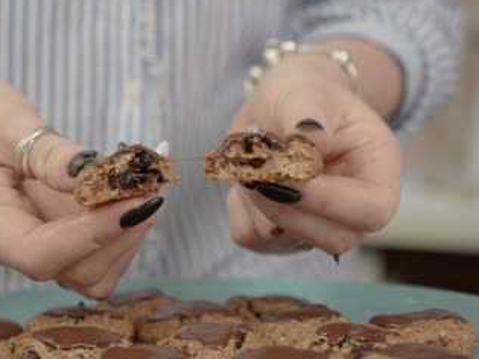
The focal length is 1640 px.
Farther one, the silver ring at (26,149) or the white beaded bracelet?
the white beaded bracelet
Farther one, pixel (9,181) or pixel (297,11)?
pixel (297,11)
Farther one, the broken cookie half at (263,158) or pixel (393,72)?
pixel (393,72)
